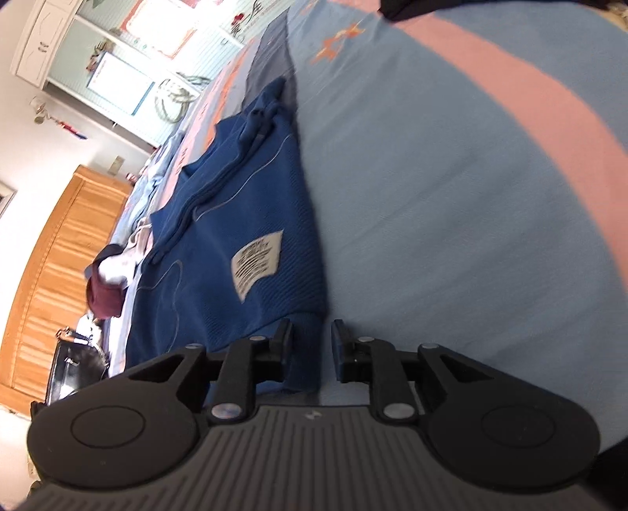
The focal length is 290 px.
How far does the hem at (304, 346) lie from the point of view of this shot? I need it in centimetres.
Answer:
around 16.2 cm
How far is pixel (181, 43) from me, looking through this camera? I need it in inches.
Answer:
around 69.7 in
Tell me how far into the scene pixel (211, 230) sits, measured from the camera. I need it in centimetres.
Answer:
around 33.7 cm
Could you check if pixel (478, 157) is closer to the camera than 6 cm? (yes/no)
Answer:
no
